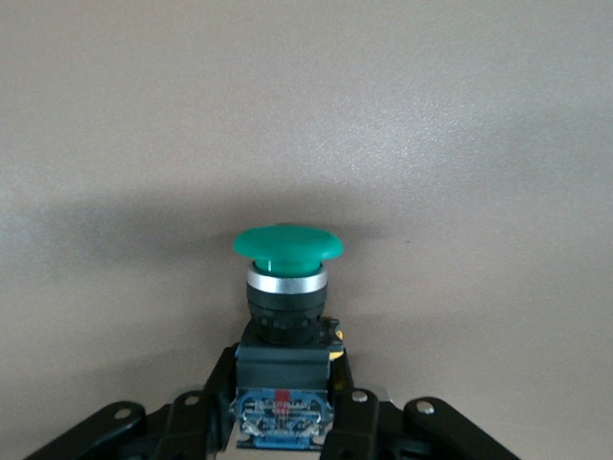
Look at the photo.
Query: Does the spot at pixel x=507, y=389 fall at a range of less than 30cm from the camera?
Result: Yes.
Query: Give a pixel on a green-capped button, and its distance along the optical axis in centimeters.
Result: x=288, y=244, 13.2cm
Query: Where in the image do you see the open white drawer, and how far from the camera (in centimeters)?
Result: Not found.
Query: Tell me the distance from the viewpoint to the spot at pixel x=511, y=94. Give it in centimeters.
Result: 14.7
